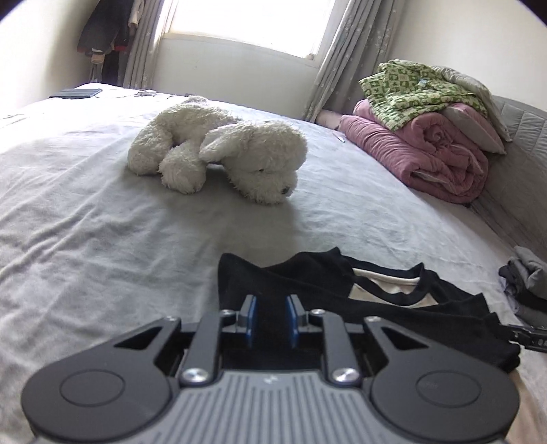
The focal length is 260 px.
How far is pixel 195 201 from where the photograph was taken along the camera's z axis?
0.31m

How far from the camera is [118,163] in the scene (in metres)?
0.34

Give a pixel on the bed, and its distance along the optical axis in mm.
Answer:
(103, 239), 210 mm

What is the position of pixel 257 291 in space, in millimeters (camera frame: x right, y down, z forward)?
(-10, 40, 199)

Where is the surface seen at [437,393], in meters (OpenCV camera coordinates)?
(0.043, 0.039, 0.046)

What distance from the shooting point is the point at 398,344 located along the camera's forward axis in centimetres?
7.8

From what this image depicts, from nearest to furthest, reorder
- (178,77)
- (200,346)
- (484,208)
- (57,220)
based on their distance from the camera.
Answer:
(200,346), (57,220), (484,208), (178,77)

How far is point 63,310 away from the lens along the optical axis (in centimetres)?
13.9

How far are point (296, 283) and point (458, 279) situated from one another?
13.35 inches

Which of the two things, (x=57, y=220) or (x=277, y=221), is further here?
(x=277, y=221)

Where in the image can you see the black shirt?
(359, 307)

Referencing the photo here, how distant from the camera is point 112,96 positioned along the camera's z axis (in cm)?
83.4

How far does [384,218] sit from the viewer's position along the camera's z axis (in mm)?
461

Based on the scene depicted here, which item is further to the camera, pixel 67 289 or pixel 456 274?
pixel 456 274

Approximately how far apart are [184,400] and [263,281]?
0.16 metres

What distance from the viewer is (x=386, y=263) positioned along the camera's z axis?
32.7 cm

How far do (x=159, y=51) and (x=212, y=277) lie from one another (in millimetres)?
2406

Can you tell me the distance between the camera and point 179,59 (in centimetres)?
172.8

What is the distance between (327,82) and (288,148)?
2007 mm
